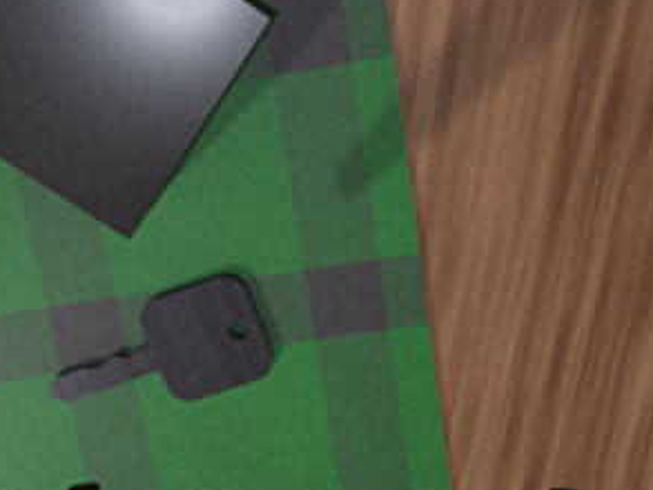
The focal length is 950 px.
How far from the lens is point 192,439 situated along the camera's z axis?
191 mm

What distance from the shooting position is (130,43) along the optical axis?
13.2 centimetres

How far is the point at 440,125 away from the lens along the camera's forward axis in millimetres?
177

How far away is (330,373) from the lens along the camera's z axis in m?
0.187

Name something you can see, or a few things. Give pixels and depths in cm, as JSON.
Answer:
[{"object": "cube", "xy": [90, 50], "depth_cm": 13.3}, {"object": "key", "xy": [186, 344], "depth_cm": 18.2}]

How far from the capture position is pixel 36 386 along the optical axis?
187mm
